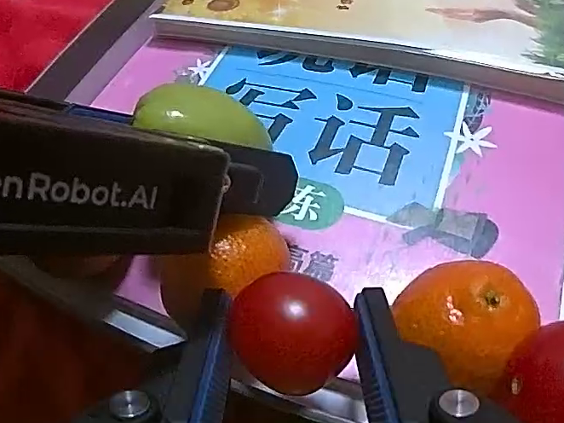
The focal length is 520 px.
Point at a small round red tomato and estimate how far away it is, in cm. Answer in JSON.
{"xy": [290, 327], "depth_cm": 10.2}
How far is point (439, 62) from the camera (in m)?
0.212
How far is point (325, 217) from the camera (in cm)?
17.7
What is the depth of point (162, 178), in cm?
7.7
